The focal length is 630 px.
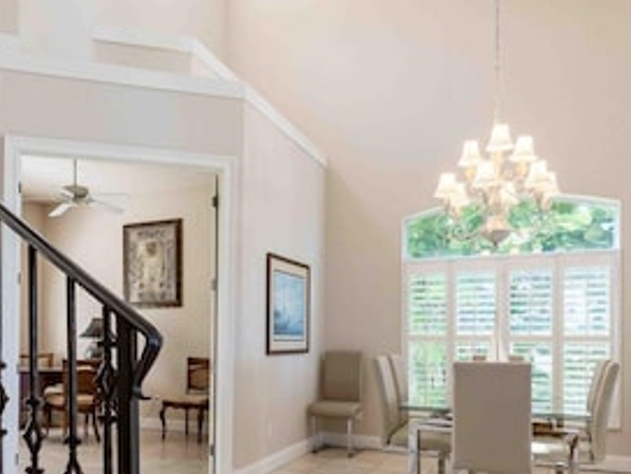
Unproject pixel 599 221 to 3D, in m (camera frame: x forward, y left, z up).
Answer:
(6.41, -2.43, 0.06)

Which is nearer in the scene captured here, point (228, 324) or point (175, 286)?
point (228, 324)

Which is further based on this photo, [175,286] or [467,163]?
[175,286]

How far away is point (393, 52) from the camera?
718cm

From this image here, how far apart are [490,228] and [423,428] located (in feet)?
4.46

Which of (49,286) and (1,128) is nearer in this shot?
(1,128)

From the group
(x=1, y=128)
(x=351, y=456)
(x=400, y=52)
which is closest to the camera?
(x=1, y=128)

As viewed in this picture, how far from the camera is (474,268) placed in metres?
6.54

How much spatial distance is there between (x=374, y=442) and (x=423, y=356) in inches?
40.2

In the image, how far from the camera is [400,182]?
22.7 ft

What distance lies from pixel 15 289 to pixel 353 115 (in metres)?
4.32

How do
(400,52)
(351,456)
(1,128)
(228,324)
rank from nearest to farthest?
(1,128)
(228,324)
(351,456)
(400,52)

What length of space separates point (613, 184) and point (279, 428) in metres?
3.63

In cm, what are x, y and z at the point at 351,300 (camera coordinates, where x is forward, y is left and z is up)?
(685, -32, -70)

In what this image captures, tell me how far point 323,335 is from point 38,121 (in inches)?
150

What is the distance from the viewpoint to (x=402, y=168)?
22.7ft

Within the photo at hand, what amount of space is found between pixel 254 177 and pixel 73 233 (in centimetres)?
370

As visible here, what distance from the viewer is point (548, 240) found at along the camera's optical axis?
256 inches

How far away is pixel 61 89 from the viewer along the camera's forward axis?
424 cm

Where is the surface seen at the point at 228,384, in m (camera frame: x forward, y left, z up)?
(4.70, 0.68, -1.13)

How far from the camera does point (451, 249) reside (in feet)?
21.8

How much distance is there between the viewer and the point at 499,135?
4.49 m

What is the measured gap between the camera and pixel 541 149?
6.63 m
